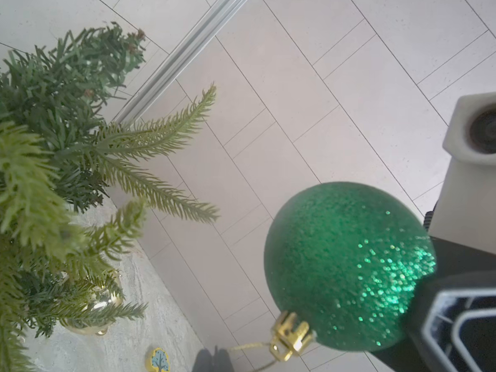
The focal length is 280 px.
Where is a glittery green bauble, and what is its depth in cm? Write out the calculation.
Pixel: (348, 254)
Endpoints: (314, 330), (379, 190)
Size in the image = √((379 − 314)² + (330 − 190)²) = 154 px
True size ≈ 5.1 cm
Distance = focal length × true size ÷ size in the image = 280 × 5.1 ÷ 154 = 9.3 cm
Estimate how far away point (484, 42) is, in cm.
50.6
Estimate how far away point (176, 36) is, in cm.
61.0
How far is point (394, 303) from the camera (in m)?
0.085
